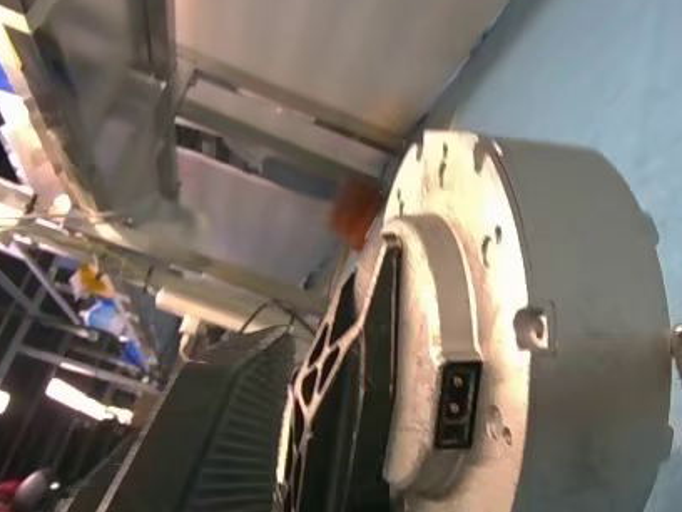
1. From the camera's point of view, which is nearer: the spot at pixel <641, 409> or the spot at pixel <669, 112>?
the spot at pixel <641, 409>
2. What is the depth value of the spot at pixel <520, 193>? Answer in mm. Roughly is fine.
94 mm
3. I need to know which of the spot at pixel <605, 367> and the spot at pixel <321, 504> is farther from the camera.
the spot at pixel <321, 504>
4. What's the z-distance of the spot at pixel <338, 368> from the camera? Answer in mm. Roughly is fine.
123 mm
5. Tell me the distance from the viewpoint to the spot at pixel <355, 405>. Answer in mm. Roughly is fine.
117 mm
